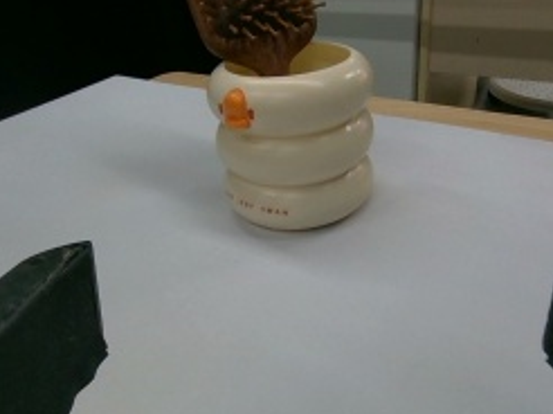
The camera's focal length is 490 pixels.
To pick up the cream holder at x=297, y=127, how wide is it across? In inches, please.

3.8 inches

